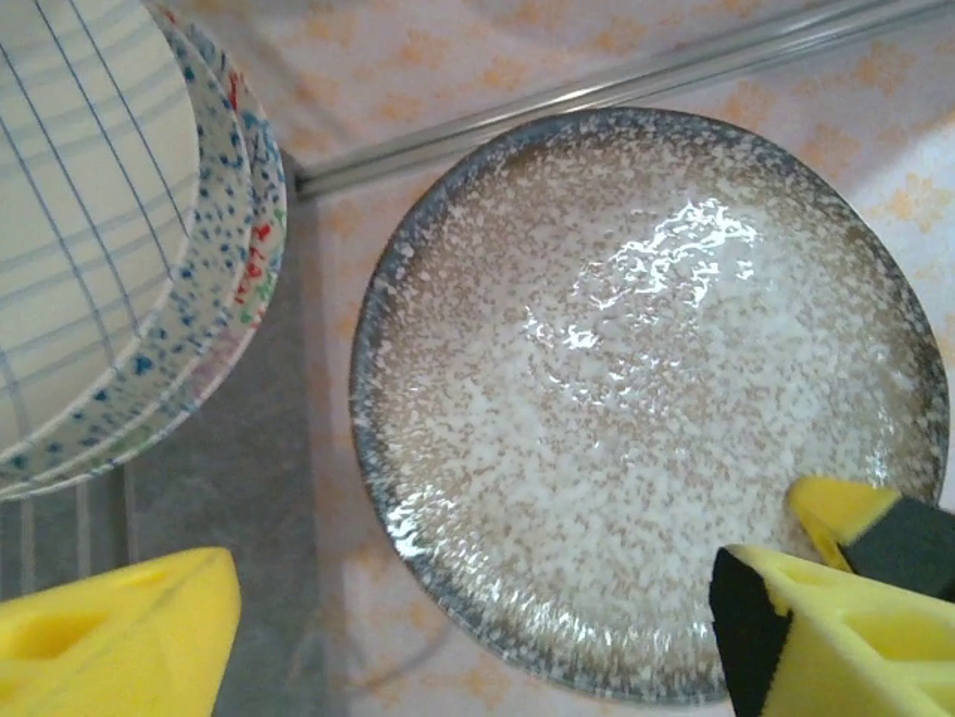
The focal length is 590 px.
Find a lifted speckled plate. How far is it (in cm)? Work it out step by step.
Pixel: (642, 405)
Opposite edges: (422, 586), (841, 198)
Apparent span = √((841 - 422)² + (586 - 198)²) = 571 px
Physical span ≈ 26.8 cm
Distance = focal length · physical span / apparent span = 590 · 26.8 / 571 = 27.7 cm
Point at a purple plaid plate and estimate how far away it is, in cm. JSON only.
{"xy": [75, 224], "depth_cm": 22.4}
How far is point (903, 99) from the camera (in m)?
0.567
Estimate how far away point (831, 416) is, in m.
0.269
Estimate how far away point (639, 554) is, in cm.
25.6
